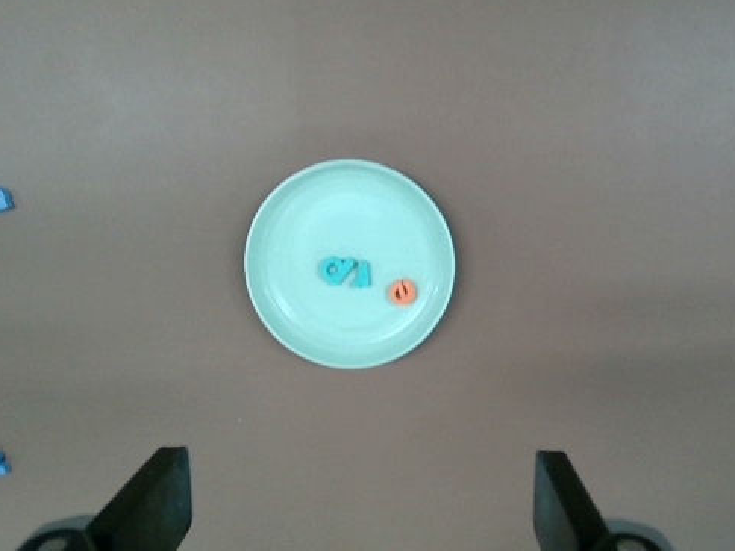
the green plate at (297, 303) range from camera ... 584 mm
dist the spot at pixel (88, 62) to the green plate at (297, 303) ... 305 mm
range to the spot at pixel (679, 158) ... 537 mm
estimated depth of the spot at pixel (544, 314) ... 574 mm
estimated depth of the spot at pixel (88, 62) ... 567 mm
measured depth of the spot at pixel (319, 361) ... 581 mm
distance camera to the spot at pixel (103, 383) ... 624 mm
